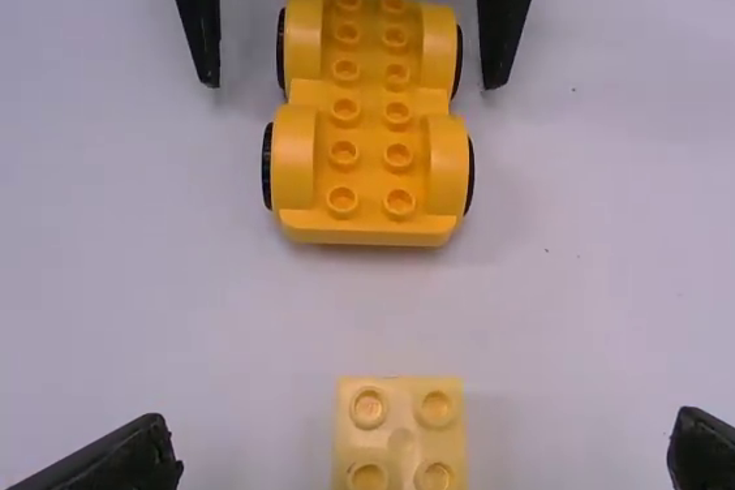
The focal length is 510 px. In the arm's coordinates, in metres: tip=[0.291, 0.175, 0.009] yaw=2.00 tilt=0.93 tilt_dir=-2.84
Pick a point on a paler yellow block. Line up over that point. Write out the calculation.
Paler yellow block: at (398, 482)
Going straight down, the gripper lands at: (404, 454)
Gap right in the image: about -0.002 m
Gap up in the image: about -0.006 m
Image right, in the arm's axes = (cos(yaw), sin(yaw)) = (cos(2.00), sin(2.00)) = (-0.416, 0.909)
Image up, in the arm's axes = (-sin(yaw), cos(yaw)) = (-0.909, -0.416)
Move = gap right * image right + gap up * image up = -0.002 * (-0.416, 0.909) + (-0.006) * (-0.909, -0.416) = (0.006, 0.001) m
Target = tip + move = (0.291, 0.175) + (0.006, 0.001) = (0.297, 0.176) m
Length of the move = sqrt(0.006^2 + 0.001^2) = 0.006 m
Lined up before the move (within 0.02 m)? 0.006 < 0.02, so yes
